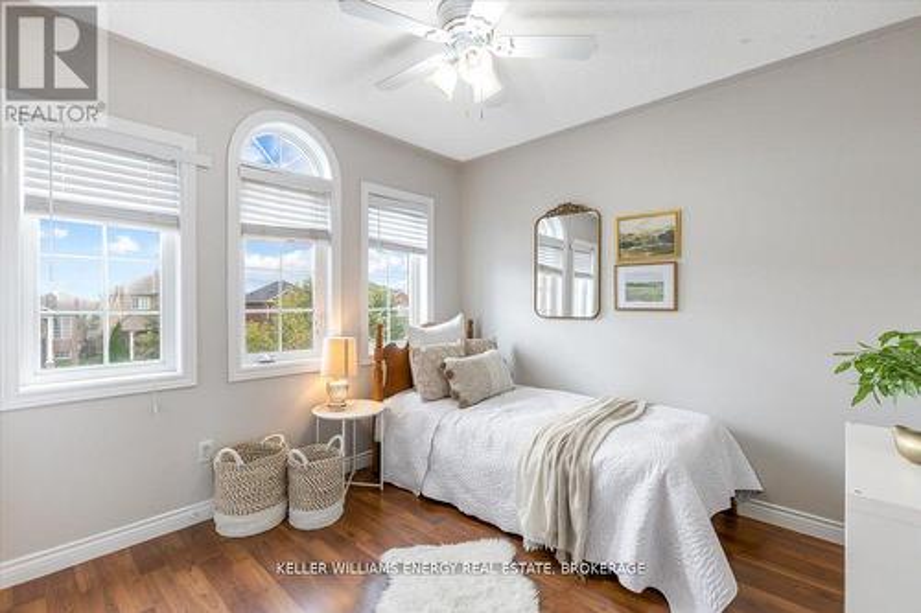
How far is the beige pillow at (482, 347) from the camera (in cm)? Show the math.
Edges: (464, 347), (497, 345)
Physical span ≈ 25.7 cm
Span in pixels = sqrt((497 - 464)^2 + (347 - 345)^2) = 33 px
Focal length ≈ 420 px
Depth = focal length * physical span / span in pixels = 420 * 25.7 / 33 = 327.1 cm
